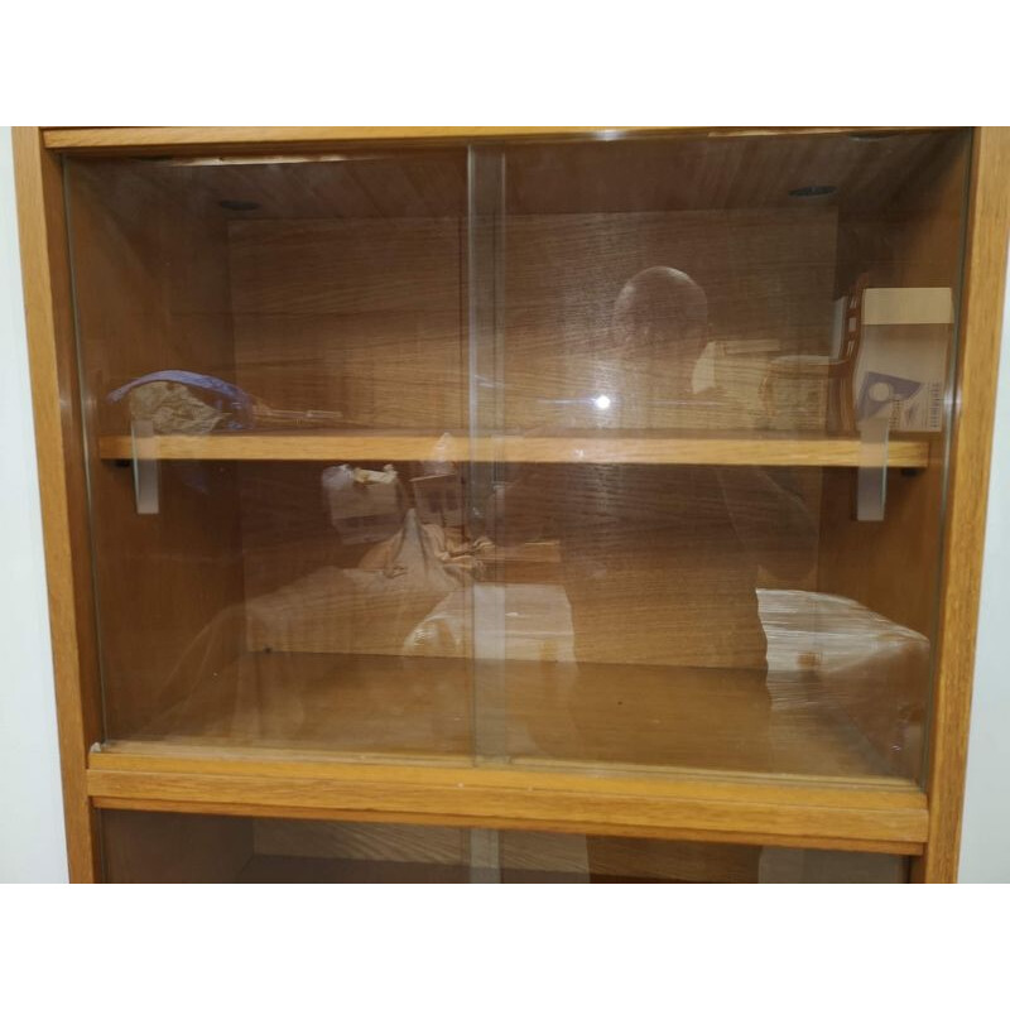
Give me the range from the camera to the wooden rail below glass at (518,754).
Options: 89.3 cm | 15.9 cm | 50.3 cm | 28.3 cm
=> 89.3 cm
For the log: distance between the shelf front edge at (523,802) and the wooden rail below glass at (518,754)?
Options: 2.9 cm | 7.8 cm | 4.7 cm | 12.7 cm
=> 4.7 cm
How far off is the surface at (447,157) from the cardboard box at (904,356)?
Options: 11.3 cm | 5.7 cm | 22.5 cm | 44.6 cm
=> 44.6 cm
